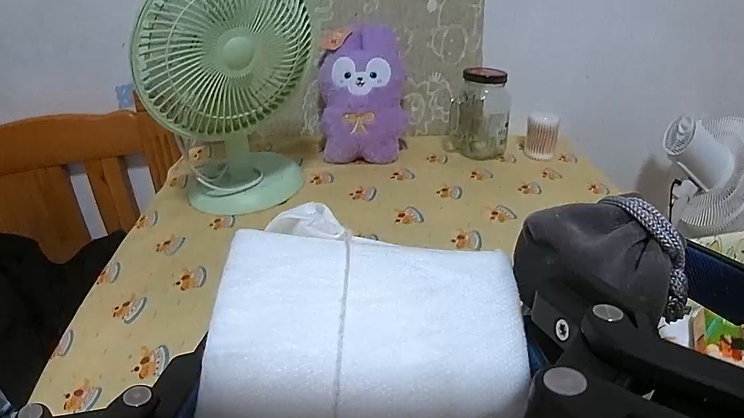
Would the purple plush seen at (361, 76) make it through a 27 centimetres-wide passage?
yes
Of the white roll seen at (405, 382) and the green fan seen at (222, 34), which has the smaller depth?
The white roll, by the look of it.
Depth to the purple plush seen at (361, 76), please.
Approximately 59.1 centimetres.
